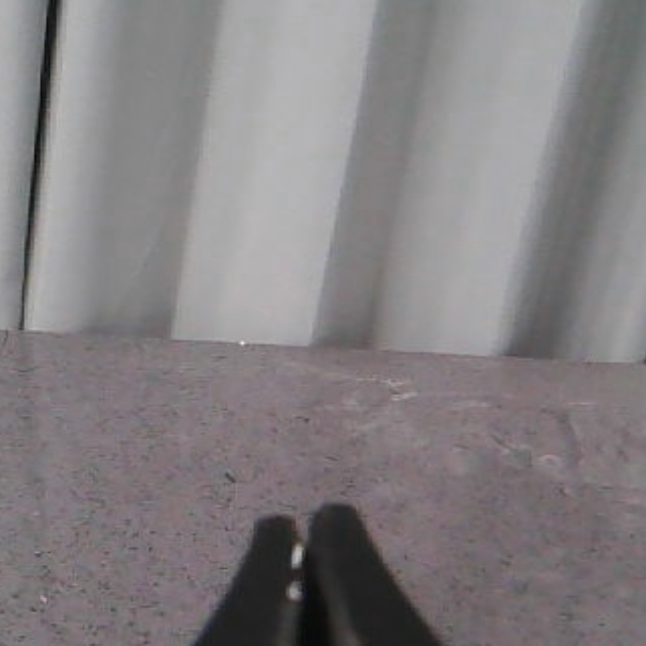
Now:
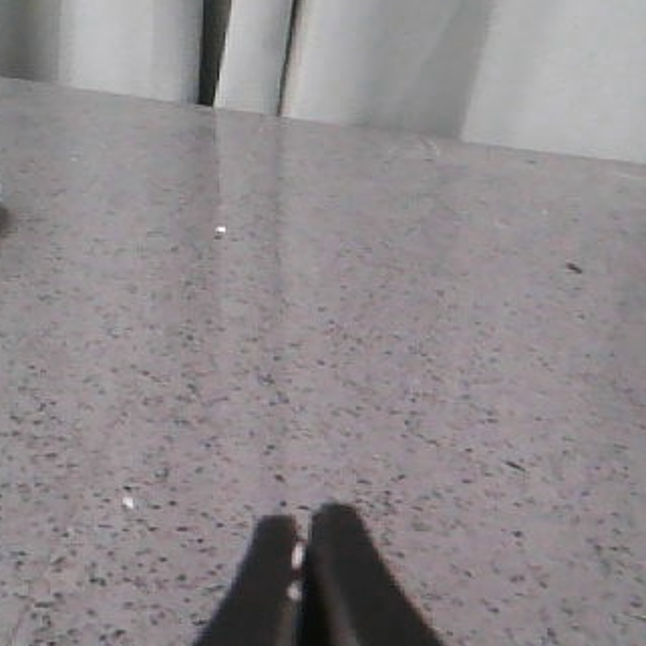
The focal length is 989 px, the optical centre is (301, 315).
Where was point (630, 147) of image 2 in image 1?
[296, 335]
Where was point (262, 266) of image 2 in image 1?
out of view
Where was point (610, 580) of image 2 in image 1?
out of view
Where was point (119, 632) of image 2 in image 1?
out of view
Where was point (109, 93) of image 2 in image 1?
out of view
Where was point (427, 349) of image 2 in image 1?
[111, 581]
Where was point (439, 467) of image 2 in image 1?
out of view
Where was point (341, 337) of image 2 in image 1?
[50, 580]
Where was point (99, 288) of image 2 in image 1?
out of view
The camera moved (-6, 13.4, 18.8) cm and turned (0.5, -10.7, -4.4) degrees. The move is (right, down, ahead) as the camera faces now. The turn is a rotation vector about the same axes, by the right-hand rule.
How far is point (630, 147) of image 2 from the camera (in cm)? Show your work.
Same point in image 1: (296, 335)
Lens distortion: small
With the camera's turn undone = (296, 335) rotated by (-0.5, 10.7, 4.4) degrees = (481, 351)
Parallax in y = 351 − 147 = 204 px
Pixels from centre = 351 − 315 = 36 px
Depth = (focal length × move down − pixels from centre × move ahead) ÷ parallax = (989 × 13.4 − 36 × 18.8) ÷ 204 = (13252.6 − 676.8) ÷ 204 = 12575.8 ÷ 204 = 61.6 cm
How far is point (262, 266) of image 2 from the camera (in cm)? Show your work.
Same point in image 1: out of view, so can't triangulate
Depth ≈ 41.8 cm
